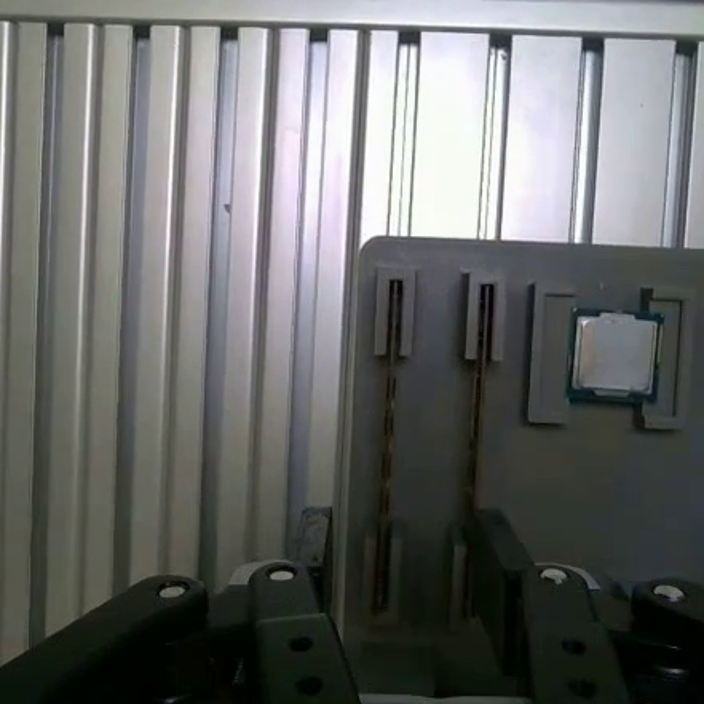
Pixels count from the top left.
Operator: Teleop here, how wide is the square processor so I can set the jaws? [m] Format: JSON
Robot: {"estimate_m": 0.034}
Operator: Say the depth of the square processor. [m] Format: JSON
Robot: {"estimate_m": 0.253}
